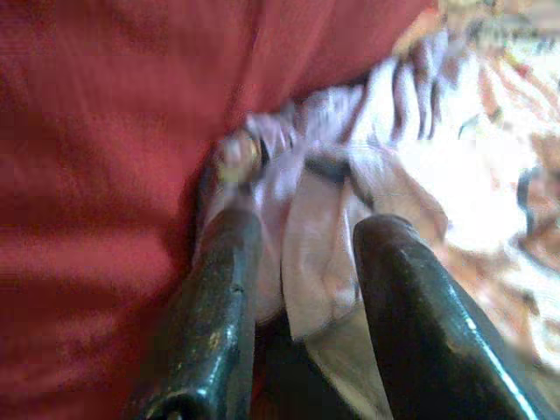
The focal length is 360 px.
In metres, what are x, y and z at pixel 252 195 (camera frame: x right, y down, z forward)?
(-0.028, -0.015, 0.363)

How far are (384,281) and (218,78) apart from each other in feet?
0.652

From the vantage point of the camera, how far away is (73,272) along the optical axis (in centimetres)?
21.9

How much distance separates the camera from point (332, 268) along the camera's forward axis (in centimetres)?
34.0

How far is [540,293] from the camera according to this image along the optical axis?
351mm

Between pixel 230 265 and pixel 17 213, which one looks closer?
pixel 230 265

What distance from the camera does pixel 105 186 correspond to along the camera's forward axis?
0.648 feet

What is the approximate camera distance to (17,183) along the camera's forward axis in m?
0.150

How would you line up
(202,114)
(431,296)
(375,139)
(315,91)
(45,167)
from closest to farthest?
(431,296), (45,167), (202,114), (375,139), (315,91)

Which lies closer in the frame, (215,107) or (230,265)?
(230,265)

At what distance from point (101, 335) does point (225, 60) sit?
0.805 feet

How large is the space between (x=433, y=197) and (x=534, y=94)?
49.0 cm

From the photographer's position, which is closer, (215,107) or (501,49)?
(215,107)

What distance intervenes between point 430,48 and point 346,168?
519mm

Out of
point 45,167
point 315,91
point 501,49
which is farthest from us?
point 501,49

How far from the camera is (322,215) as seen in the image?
1.108ft

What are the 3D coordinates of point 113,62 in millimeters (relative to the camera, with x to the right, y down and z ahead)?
(-72, -64, 151)

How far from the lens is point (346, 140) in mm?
404

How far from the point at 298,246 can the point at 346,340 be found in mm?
142

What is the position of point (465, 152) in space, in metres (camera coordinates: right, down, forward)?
(0.234, -0.072, 0.433)

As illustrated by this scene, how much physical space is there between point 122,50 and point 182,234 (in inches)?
8.22

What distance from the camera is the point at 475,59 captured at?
2.430 feet

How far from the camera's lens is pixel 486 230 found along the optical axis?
377 millimetres
